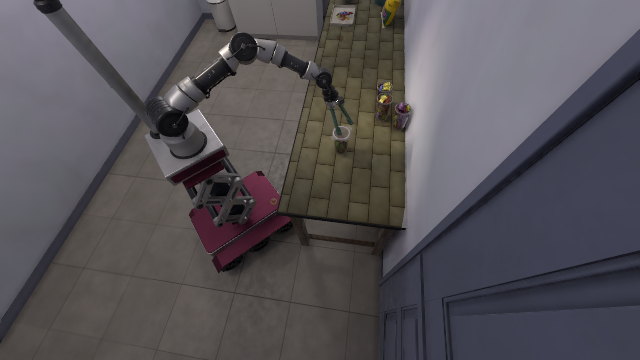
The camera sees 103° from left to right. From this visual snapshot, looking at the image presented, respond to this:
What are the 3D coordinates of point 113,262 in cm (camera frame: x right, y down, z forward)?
(-157.1, 62.7, 195.3)

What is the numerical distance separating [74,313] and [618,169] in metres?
2.705

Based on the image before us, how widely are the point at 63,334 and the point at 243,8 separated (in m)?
3.330

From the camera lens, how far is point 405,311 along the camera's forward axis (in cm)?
110.4

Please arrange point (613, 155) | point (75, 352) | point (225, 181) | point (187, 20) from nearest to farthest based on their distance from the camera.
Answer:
point (613, 155) < point (225, 181) < point (75, 352) < point (187, 20)

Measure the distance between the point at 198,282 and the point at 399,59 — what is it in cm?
211.6

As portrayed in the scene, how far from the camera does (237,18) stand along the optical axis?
9.942 feet

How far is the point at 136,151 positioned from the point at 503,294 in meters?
2.939

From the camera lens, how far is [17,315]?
1.802 metres

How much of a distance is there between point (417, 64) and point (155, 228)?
7.253 feet

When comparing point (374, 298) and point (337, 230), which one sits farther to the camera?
point (337, 230)

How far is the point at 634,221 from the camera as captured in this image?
0.251 meters

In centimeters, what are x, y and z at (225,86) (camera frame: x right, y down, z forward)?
(-104.9, -103.7, 285.0)

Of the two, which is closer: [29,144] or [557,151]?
[557,151]

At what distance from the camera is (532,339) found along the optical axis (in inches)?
14.45

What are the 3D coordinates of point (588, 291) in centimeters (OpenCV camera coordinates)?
(31.7, 13.2, 30.4)

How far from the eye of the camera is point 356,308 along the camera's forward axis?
67.51 inches

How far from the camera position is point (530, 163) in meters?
0.409

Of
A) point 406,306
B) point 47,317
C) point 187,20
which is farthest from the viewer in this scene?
point 187,20

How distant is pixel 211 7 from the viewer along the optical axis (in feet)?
10.208

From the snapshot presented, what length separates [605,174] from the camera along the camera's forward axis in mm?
285

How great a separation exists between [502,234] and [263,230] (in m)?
1.548

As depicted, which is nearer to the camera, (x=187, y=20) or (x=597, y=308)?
(x=597, y=308)
